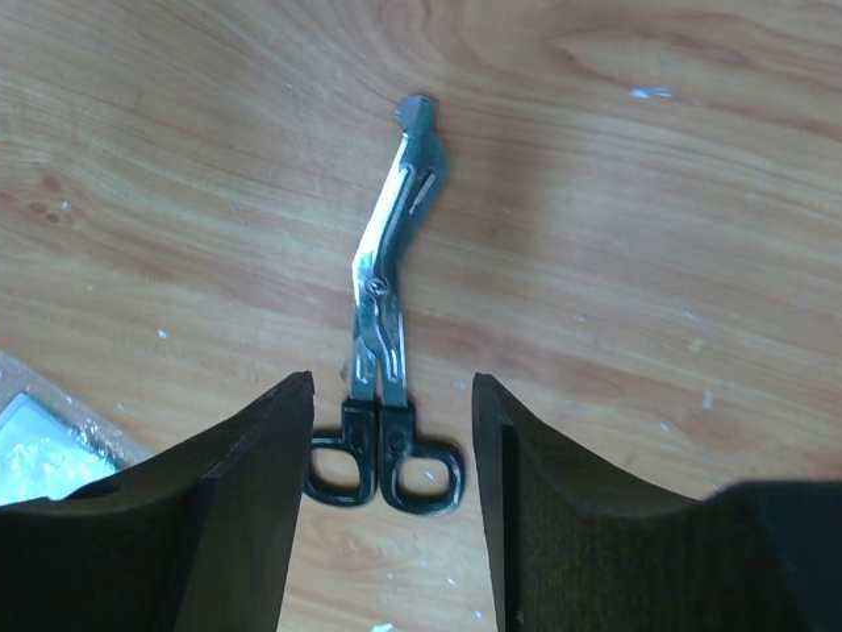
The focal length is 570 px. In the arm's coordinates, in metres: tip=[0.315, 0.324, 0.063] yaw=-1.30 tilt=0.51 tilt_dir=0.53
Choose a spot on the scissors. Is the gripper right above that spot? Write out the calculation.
Scissors: pixel (378, 437)
Going straight down, the gripper lands at: (411, 331)
Gap right in the picture ≈ -0.013 m
Gap up in the picture ≈ -0.042 m
Picture right, in the arm's axes = (cos(yaw), sin(yaw)) = (cos(-1.30), sin(-1.30)) = (0.267, -0.964)
Picture up, in the arm's axes = (-sin(yaw), cos(yaw)) = (0.964, 0.267)
Move = gap right × picture right + gap up × picture up = -0.013 × (0.267, -0.964) + (-0.042) × (0.964, 0.267) = (-0.044, 0.001) m
Target = tip + move = (0.315, 0.324) + (-0.044, 0.001) = (0.271, 0.325) m
Distance to move = √((-0.044)² + 0.001²) = 0.044 m
Lined up (within 0.02 m)? 0.044 ≥ 0.02, so no
